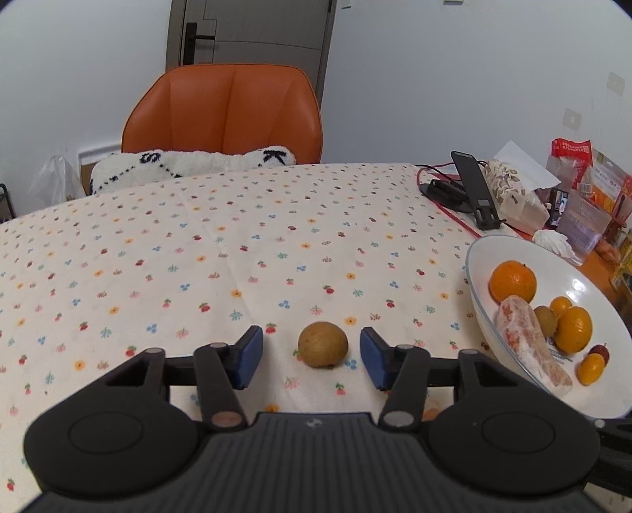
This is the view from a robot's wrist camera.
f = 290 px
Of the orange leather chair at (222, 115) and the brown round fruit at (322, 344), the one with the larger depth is the orange leather chair.
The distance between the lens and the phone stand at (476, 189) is 35.2 centimetres.
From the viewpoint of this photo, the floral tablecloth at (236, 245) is 24.0 centimetres away.
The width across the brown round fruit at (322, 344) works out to 2.8 centimetres.
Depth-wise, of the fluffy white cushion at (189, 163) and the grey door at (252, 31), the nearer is the fluffy white cushion.
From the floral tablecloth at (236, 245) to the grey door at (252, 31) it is 149.8 centimetres.
